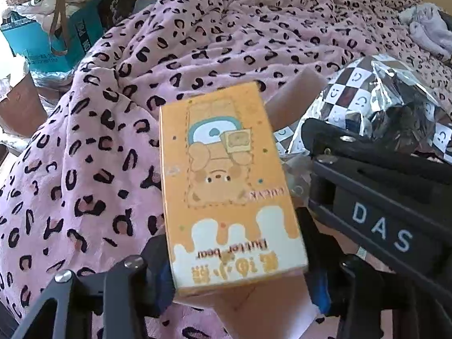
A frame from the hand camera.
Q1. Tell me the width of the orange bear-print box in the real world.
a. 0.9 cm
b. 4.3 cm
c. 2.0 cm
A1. b.

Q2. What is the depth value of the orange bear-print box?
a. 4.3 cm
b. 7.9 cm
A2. b.

